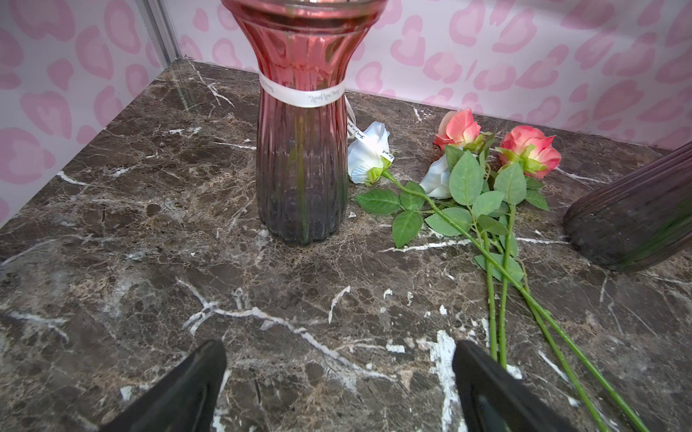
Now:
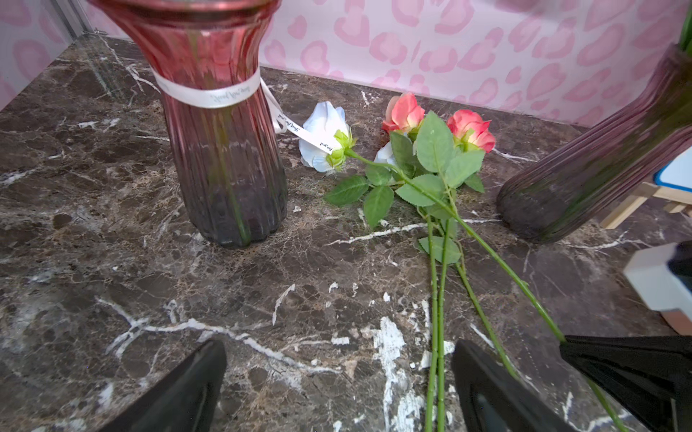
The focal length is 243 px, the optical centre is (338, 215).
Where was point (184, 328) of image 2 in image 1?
[248, 315]
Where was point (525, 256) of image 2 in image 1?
[601, 284]
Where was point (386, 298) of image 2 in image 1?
[443, 311]
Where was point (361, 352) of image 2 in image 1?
[417, 363]
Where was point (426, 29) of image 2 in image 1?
[484, 48]
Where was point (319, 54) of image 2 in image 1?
[373, 74]
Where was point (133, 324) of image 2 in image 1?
[205, 305]
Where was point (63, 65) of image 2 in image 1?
[160, 84]
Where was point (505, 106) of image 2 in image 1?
[568, 125]
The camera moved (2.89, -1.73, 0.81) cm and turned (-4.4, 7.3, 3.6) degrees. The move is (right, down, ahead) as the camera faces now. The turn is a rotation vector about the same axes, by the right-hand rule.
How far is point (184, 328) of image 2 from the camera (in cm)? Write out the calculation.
Same point in image 1: (248, 315)
Lens distortion: small
Corrected for the turn = (248, 315) rotated by (4.4, -7.3, -3.6) degrees = (220, 305)
Parallax in x = 220 - 184 = 36 px
Pixels from centre = 220 - 338 = -118 px
Depth = (focal length × move right - pixels from centre × move ahead) / parallax = (243 × 2.89 - (-118) × 0.81) / 36 = (702.27 - (-95.58)) / 36 = 797.85 / 36 = 22.2 cm
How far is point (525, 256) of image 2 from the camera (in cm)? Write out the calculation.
Same point in image 1: (601, 284)
Lens distortion: small
Corrected for the turn = (601, 284) rotated by (4.4, -7.3, -3.6) degrees = (541, 244)
Parallax in x = 541 - 525 = 16 px
Pixels from centre = 541 - 338 = 203 px
Depth = (focal length × move right - pixels from centre × move ahead) / parallax = (243 × 2.89 - 203 × 0.81) / 16 = (702.27 - 164.43) / 16 = 537.84 / 16 = 33.6 cm
